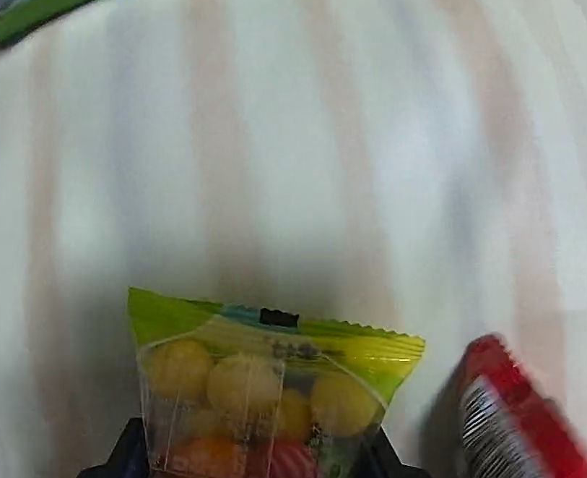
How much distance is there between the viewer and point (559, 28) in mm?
132

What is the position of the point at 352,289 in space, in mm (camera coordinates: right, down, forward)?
(16, 13, 116)

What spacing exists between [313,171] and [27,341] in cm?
9.9

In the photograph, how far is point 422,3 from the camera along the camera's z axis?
13.8 centimetres

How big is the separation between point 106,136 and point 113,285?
0.155 feet

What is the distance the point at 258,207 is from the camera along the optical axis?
12.1cm

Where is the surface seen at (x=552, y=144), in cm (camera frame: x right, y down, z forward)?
(8.2, -3.3, 12.1)

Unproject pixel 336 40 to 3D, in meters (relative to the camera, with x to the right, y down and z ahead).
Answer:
(0.015, -0.065, 0.134)

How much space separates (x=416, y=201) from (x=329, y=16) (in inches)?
2.79

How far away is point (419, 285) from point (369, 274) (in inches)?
0.54

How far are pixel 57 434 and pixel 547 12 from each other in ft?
0.74

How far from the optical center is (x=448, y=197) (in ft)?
0.39

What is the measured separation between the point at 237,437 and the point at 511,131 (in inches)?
4.57

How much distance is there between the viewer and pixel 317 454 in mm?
88

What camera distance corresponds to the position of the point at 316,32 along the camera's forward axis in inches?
5.34

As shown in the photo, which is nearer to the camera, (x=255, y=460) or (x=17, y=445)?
(x=255, y=460)

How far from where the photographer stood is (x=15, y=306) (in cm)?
11.8

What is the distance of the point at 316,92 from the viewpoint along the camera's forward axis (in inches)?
5.05

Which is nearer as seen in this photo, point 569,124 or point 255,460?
point 255,460

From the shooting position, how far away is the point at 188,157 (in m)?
0.12
